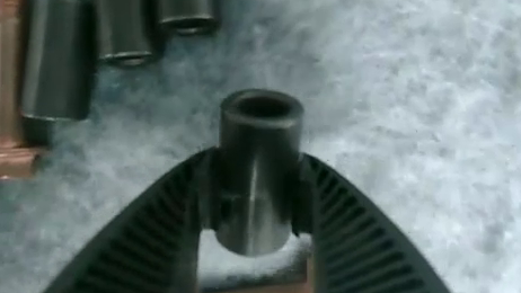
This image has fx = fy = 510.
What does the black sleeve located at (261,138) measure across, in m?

0.020 metres

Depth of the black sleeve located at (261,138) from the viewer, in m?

0.110 metres

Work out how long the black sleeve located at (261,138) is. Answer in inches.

1.5 inches

